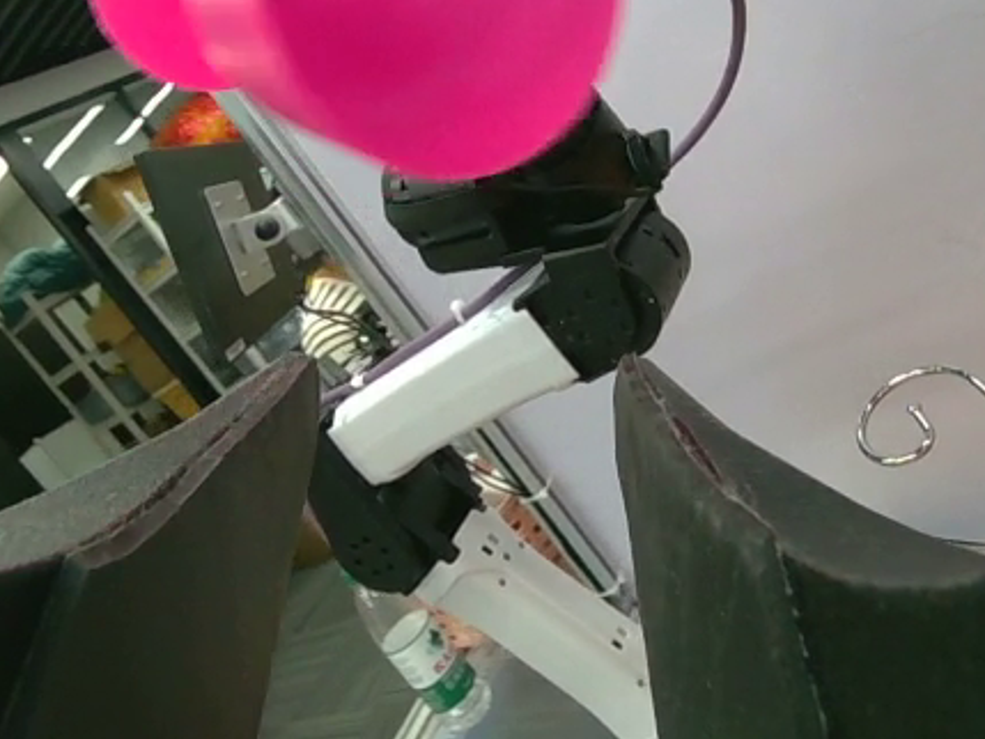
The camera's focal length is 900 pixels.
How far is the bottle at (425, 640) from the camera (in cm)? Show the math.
Actual span ≈ 6.3 cm
Opposite edges: (396, 665), (442, 627)
Span in the image = √((442 − 396)² + (665 − 627)²) = 60 px
Depth = focal length × actual span / span in the image = 900 × 6.3 / 60 = 94.5 cm
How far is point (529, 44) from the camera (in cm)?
17.1
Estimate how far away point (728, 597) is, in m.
0.079
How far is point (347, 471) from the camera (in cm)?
55.4
